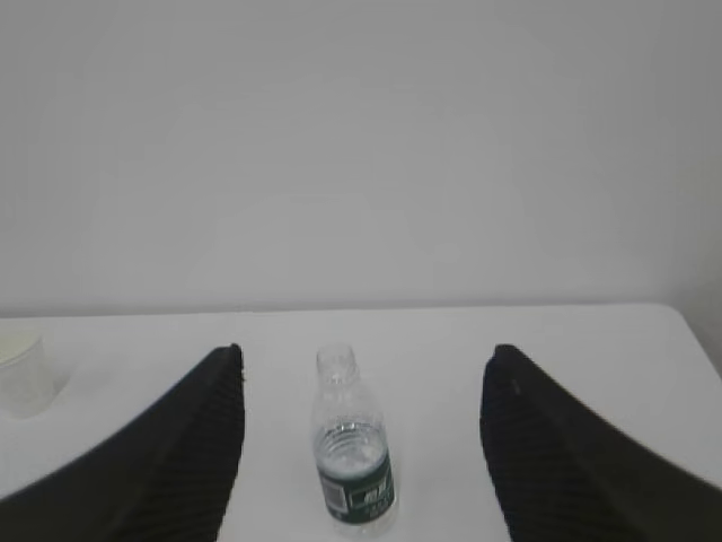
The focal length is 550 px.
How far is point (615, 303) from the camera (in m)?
0.73
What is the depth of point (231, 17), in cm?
58.5
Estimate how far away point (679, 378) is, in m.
0.58
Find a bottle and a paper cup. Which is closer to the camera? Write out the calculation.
Bottle: pixel (353, 454), depth ≈ 42.8 cm
Paper cup: pixel (23, 375), depth ≈ 60.0 cm
Compare the depths: 42.8 < 60.0
Closer to the camera: bottle
